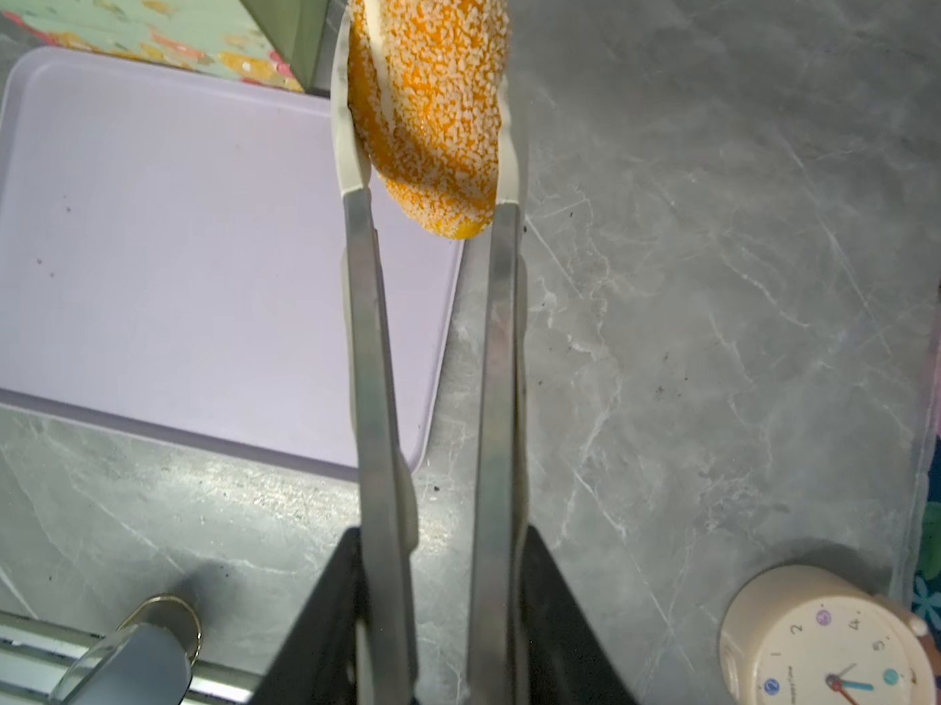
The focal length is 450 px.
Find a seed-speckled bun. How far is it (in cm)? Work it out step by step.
Position in the image: (427, 125)
Edges: (349, 70), (503, 70)
Size in pixels = 503 - 349 = 154 px
Real size ≈ 5.0 cm
Distance = focal length · real size / size in pixels = 450 · 5.0 / 154 = 14.6 cm
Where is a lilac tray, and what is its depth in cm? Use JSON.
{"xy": [153, 312], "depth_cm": 36.2}
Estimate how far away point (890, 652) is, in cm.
30.6
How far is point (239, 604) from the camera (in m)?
0.357
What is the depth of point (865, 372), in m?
0.350
